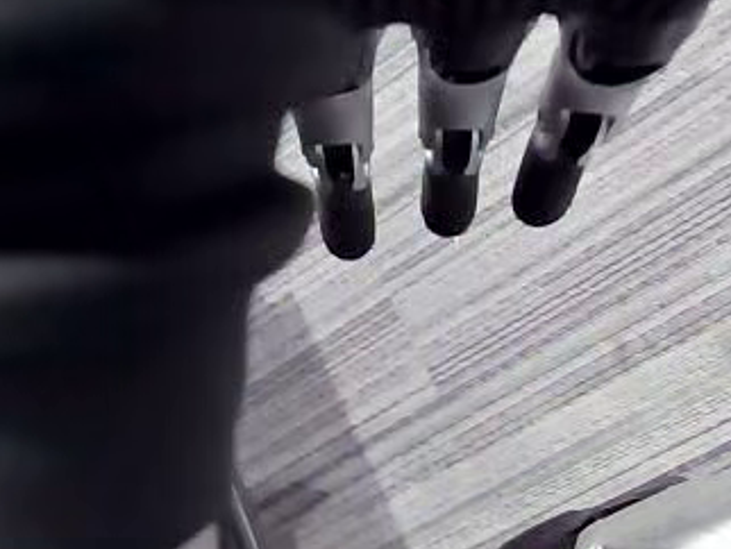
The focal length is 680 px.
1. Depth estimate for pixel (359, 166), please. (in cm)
15.2 centimetres.
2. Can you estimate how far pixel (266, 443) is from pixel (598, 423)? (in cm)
Somewhere around 32.5 centimetres.
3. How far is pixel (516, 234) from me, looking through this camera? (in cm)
I'd estimate 64.2 centimetres.
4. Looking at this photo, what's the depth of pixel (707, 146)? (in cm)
It's 59.6 centimetres away.
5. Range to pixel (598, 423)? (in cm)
Somewhere near 56.2 centimetres.
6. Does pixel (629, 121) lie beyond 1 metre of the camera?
No
